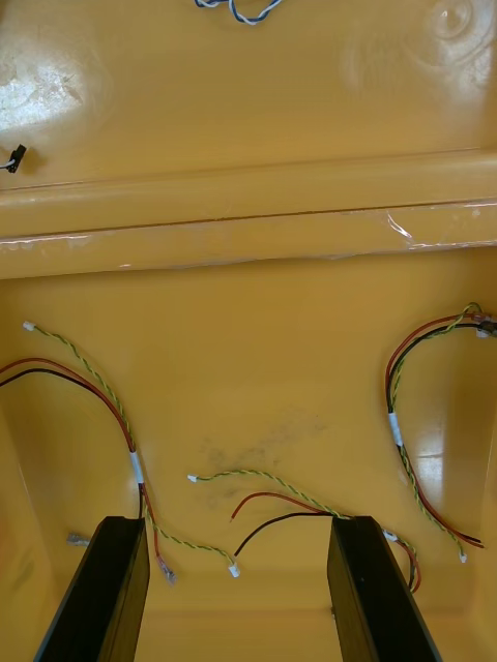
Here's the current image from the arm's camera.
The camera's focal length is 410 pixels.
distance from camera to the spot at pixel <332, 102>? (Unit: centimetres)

Around 19 centimetres

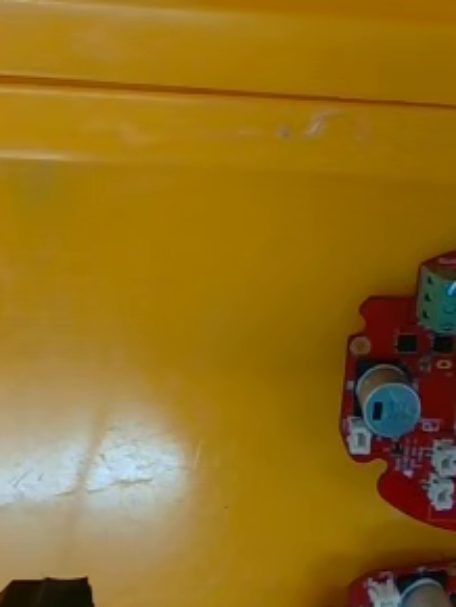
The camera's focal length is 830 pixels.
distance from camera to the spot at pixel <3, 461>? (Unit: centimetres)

Around 27 centimetres

